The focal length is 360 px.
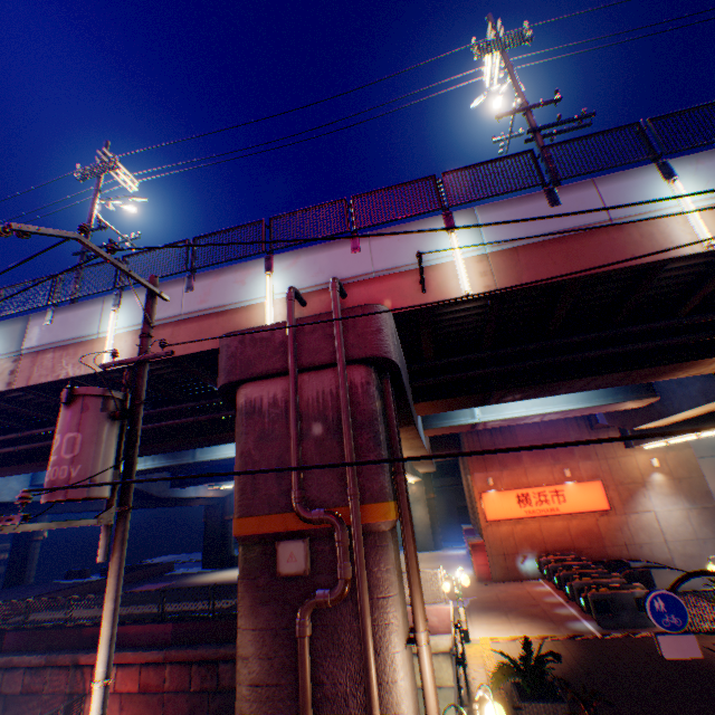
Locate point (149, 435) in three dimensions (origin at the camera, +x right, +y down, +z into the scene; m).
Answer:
(-7.67, 2.86, 13.16)

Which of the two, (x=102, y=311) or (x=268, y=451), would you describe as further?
(x=102, y=311)

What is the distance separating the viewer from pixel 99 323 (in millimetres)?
10820

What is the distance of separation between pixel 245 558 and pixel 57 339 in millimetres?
9277

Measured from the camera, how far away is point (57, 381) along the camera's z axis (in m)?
10.6

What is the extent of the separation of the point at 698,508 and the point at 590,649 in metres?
13.8

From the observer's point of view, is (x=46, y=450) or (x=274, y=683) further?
(x=46, y=450)

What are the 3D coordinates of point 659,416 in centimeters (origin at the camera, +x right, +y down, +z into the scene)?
(1247, 242, 1476)

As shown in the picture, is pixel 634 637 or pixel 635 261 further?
pixel 634 637

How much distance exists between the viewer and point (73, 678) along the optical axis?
15.5 m

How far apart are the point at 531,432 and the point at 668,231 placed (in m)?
16.6

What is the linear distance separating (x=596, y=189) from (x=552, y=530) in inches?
744

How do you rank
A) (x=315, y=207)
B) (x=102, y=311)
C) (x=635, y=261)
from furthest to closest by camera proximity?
1. (x=102, y=311)
2. (x=315, y=207)
3. (x=635, y=261)

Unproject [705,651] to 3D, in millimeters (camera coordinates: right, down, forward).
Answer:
(9894, 8369, 10164)

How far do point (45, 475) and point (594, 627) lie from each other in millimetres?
27151

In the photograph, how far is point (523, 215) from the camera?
8844mm

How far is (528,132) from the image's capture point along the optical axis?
33.8ft

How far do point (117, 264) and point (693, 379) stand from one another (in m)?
17.4

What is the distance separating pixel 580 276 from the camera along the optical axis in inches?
317

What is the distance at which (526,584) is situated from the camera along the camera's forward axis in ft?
61.3

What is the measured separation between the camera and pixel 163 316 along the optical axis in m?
10.3

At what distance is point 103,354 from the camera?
10414mm

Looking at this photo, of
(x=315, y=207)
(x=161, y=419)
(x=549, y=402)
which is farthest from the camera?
(x=549, y=402)
